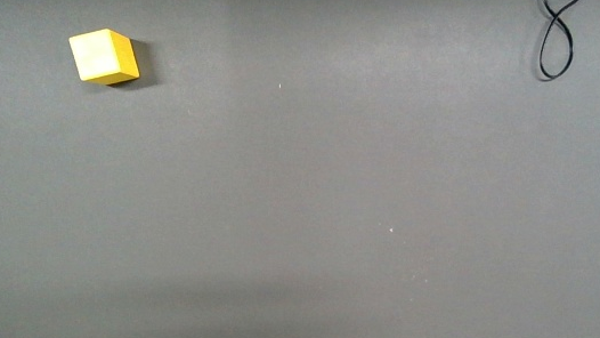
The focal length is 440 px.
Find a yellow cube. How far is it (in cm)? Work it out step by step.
Position in the image: (104, 53)
Edge pixels: (76, 64), (132, 50)
Apparent size = √((132 - 76)² + (64 - 50)²) = 58 px
Physical size ≈ 6.6 cm
Depth = focal length × physical size / apparent size = 440 × 6.6 / 58 = 50.1 cm
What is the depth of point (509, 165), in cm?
56.5
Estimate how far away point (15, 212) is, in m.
0.59
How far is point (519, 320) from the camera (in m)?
0.60
